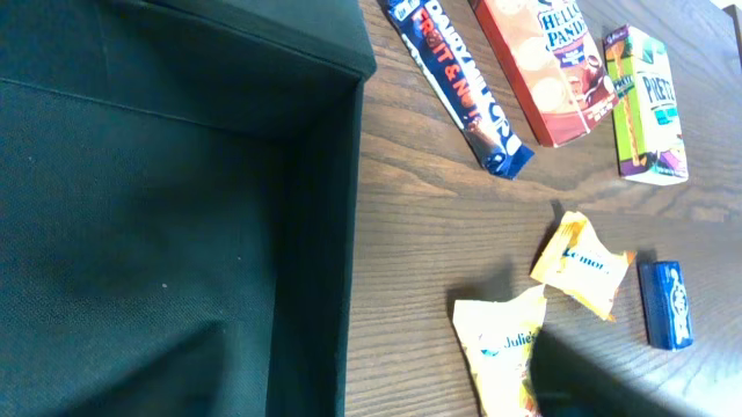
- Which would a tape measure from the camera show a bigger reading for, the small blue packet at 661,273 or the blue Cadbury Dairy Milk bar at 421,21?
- the small blue packet
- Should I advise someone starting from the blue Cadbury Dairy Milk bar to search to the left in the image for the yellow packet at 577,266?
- no
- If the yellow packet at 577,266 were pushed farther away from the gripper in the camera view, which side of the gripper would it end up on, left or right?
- right
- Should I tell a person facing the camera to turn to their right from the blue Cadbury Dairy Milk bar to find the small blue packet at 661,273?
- no
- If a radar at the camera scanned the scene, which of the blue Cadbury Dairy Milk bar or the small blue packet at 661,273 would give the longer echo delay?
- the small blue packet
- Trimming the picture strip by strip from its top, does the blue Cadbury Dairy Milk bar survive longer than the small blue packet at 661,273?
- no
